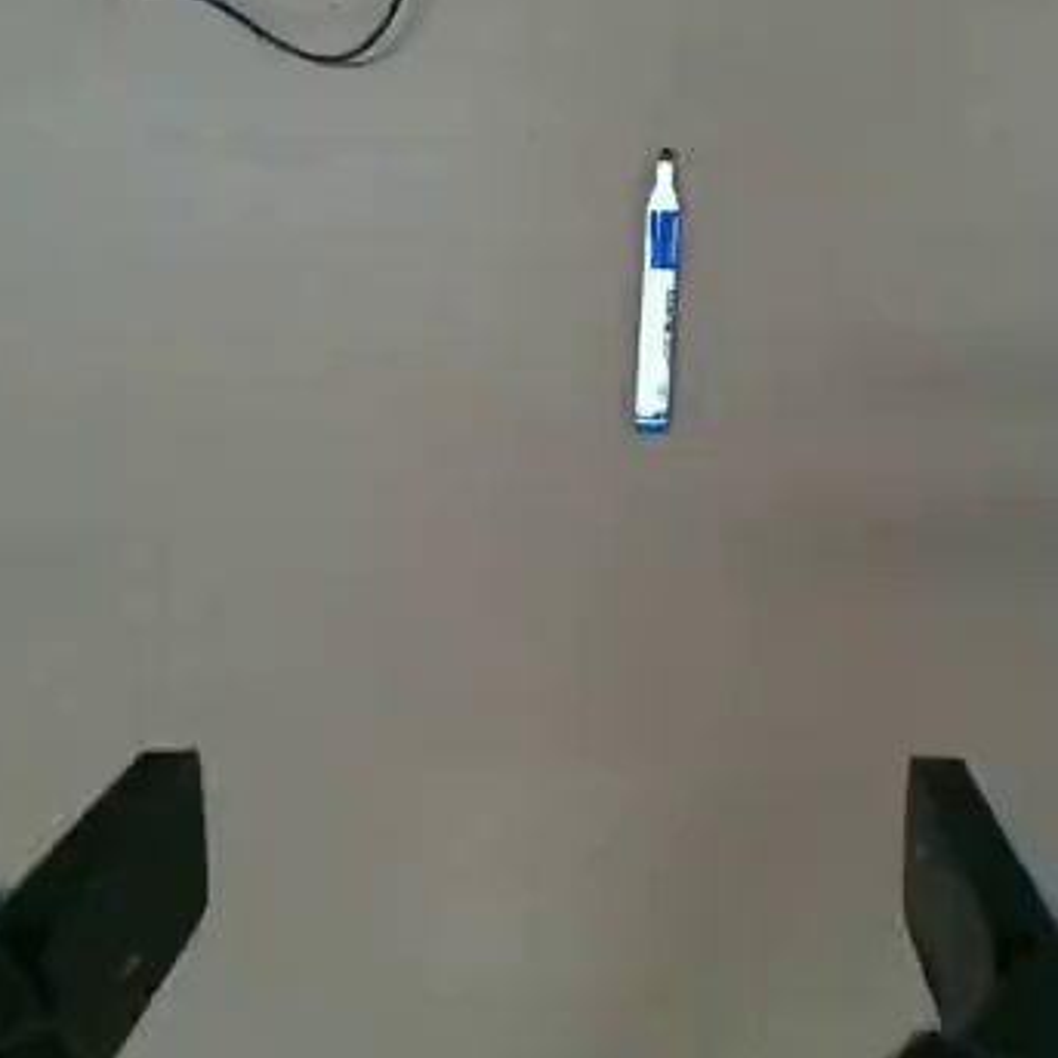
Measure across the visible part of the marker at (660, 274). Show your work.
True size ~ 13.6 cm
Endpoints: (651, 433), (667, 153)
Apparent size = sqrt((667 - 651)**2 + (433 - 153)**2) = 280 px
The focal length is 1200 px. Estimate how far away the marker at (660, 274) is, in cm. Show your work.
Depth = focal length * true size / apparent size = 1200 * 13.6 / 280 = 58.3 cm
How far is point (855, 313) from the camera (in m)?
0.586
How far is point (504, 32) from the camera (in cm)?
57.3
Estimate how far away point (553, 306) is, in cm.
58.9
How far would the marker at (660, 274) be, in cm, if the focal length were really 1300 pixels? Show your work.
Depth = focal length * true size / apparent size = 1300 * 13.6 / 280 = 63.1 cm
